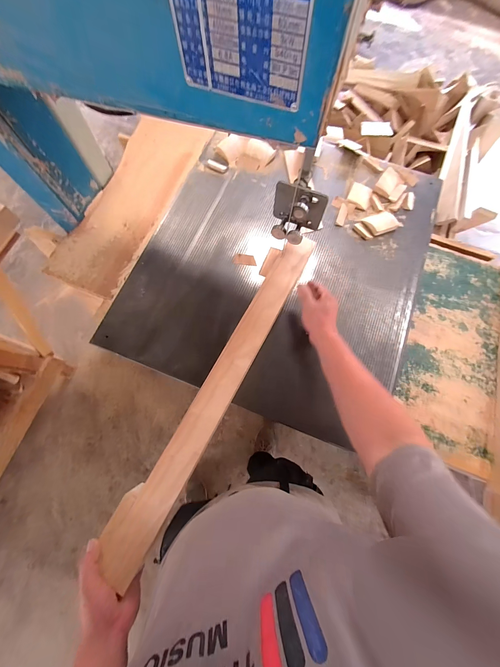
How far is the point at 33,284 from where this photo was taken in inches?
64.62

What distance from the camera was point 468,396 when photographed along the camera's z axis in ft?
2.227

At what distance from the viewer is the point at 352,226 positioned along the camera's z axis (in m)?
0.683

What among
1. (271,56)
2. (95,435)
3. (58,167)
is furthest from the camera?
(95,435)

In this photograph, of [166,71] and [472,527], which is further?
[166,71]

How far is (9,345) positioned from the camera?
3.394ft

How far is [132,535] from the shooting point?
0.433 meters

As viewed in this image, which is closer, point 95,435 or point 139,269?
point 139,269

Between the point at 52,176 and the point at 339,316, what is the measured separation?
70.3cm

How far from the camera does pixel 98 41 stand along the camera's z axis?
10.29 inches

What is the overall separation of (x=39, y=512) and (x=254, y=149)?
1.769 meters

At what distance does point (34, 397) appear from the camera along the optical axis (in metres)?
1.188

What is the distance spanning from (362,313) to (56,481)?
1.592m

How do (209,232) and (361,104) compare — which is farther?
(361,104)

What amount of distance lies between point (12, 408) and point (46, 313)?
0.640m

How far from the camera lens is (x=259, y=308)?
538 mm

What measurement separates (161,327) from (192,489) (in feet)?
3.340

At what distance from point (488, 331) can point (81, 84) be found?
100.7cm

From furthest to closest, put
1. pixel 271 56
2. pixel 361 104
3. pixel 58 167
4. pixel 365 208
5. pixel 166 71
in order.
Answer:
1. pixel 361 104
2. pixel 365 208
3. pixel 58 167
4. pixel 166 71
5. pixel 271 56

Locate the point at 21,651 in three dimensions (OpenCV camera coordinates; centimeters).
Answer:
(-98.0, 136.2, 112.4)

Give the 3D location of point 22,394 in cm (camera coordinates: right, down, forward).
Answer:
(-98.9, 26.7, 114.2)

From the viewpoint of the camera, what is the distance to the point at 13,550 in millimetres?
1202

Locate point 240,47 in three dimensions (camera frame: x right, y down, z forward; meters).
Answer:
(-0.008, -0.245, 0.225)
